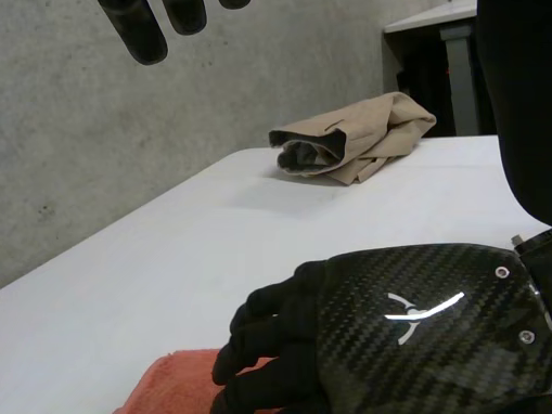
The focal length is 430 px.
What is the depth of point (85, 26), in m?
0.711
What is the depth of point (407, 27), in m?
1.712
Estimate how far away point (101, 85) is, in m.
0.735
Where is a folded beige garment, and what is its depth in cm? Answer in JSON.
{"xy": [347, 138], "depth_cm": 60.9}
